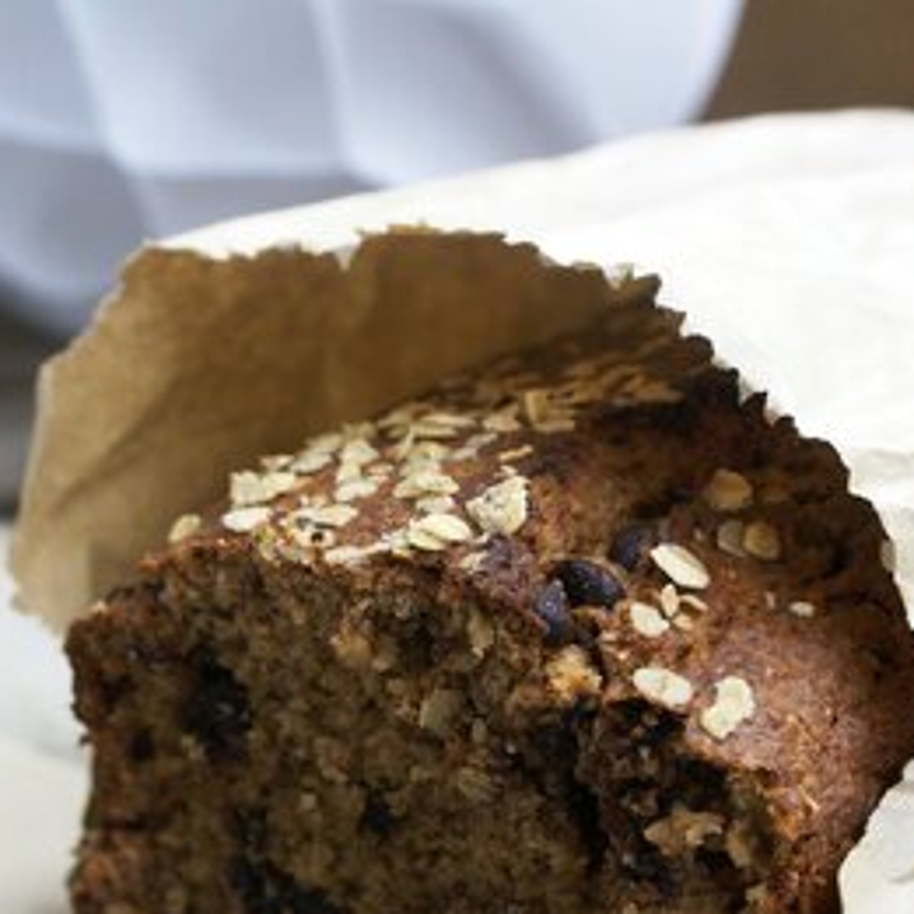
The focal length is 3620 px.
Checking the point at [180, 775] against the point at [99, 232], the one with less depth is the point at [180, 775].
The distance from the banana bread loaf at [509, 740] to the point at [908, 432] is 0.07m.
The straight-line distance between the point at [96, 218] and the point at [180, 775] is 0.19m.
The banana bread loaf at [509, 740] has a depth from the camera of 0.51m.
In camera coordinates, the point at [908, 432] has a depth of 0.50m.
